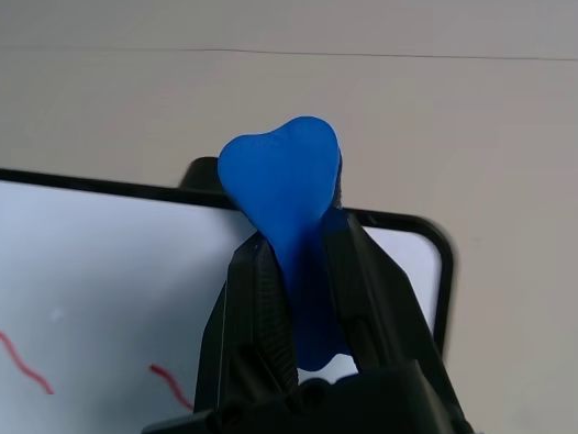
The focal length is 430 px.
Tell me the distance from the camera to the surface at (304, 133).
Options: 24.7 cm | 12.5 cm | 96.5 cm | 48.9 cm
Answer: 12.5 cm
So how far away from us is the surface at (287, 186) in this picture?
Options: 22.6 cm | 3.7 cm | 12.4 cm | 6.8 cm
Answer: 12.4 cm
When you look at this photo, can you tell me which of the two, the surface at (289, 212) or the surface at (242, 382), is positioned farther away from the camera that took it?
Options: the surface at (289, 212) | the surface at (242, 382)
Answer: the surface at (289, 212)
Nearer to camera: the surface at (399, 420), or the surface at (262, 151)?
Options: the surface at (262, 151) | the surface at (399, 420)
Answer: the surface at (399, 420)
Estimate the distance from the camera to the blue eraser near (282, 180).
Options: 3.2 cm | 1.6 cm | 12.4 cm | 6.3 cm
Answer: 12.4 cm
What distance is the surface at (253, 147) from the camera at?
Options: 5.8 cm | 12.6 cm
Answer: 12.6 cm
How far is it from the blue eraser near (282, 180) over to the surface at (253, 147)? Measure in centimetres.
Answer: 1.3 cm.
